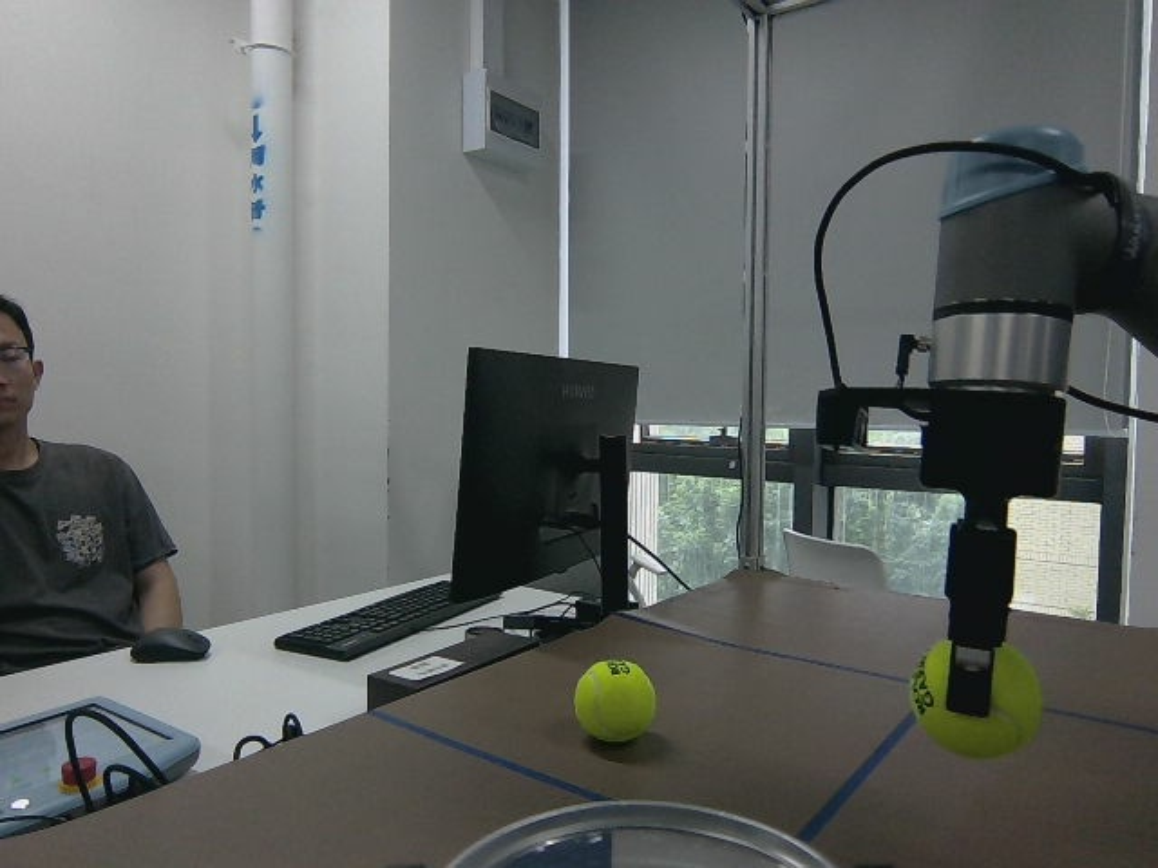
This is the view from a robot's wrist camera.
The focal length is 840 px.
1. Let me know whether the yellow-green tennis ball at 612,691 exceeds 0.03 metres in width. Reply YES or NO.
YES
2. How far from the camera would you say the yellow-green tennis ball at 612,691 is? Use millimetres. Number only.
685
